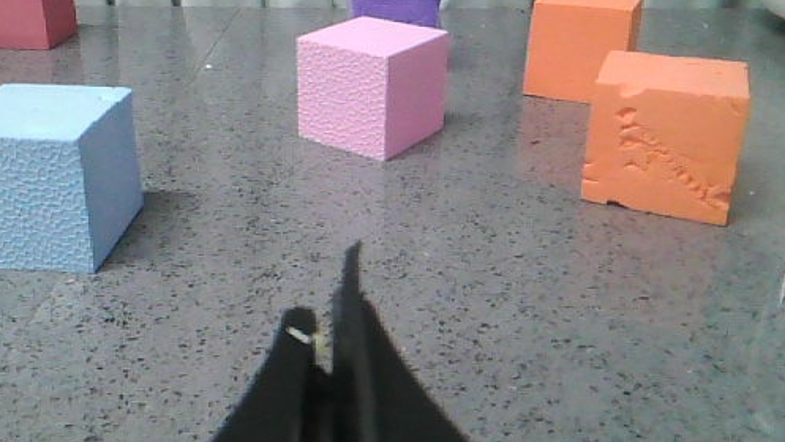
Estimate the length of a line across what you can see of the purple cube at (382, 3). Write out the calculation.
Actual size ≈ 6.0 cm
Opposite edges: (351, 3), (438, 3)
Size in pixels = 438 - 351 = 87 px
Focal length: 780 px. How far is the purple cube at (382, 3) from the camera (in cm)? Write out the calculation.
Distance = focal length * actual size / size in pixels = 780 * 6.0 / 87 = 53.8 cm
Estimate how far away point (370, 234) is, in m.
0.345
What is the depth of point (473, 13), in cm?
73.1
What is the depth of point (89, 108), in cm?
32.6
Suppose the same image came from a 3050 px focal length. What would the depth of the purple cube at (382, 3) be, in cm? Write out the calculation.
Distance = focal length * actual size / size in pixels = 3050 * 6.0 / 87 = 210.3 cm
